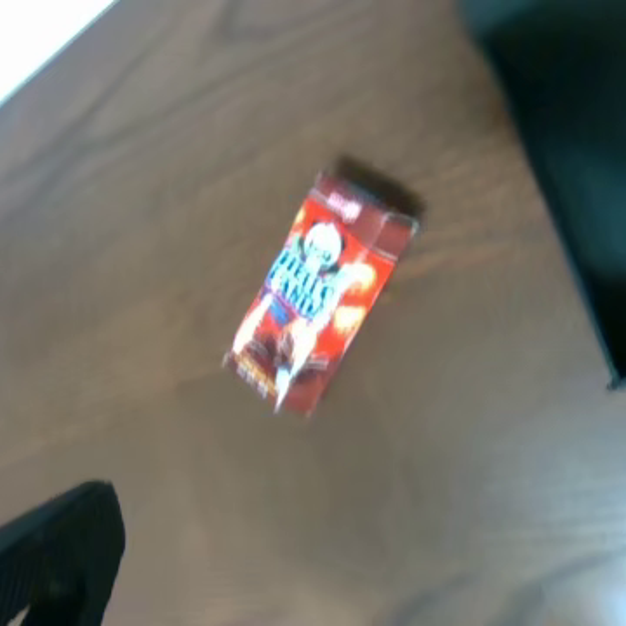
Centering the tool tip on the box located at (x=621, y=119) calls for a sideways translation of 136 millimetres to the right.
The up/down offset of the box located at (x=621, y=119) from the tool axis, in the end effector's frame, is 32 millimetres up.
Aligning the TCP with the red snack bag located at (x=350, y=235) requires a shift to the left.
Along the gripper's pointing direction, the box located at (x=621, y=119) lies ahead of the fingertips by 257 millimetres.
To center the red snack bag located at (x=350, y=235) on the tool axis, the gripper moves 16 millimetres to the left and 35 millimetres down.
